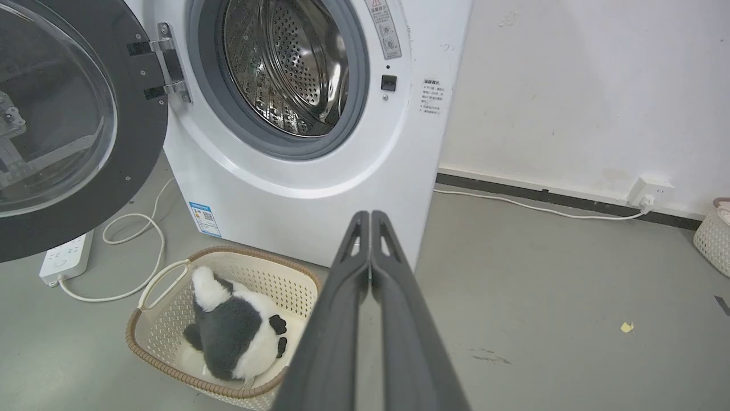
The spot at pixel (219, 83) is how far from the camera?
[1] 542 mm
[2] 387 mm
1
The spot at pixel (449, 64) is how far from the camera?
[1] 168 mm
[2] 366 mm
2
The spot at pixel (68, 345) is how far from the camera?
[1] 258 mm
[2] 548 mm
2
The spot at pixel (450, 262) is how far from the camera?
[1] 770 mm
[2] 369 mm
1
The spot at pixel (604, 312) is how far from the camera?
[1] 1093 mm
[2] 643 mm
2
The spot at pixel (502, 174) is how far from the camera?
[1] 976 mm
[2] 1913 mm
1
